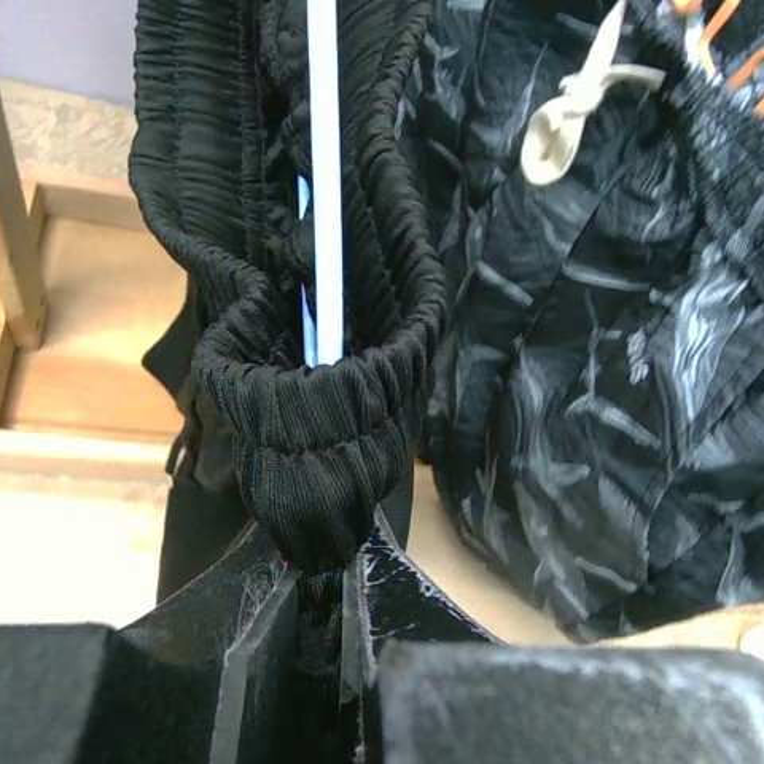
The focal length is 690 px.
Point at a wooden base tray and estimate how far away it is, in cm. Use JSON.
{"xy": [67, 414], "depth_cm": 52.4}
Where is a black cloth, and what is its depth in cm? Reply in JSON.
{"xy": [734, 405], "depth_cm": 24.6}
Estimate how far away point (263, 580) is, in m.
0.092
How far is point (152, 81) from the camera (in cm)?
14.6
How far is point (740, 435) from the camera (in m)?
0.241
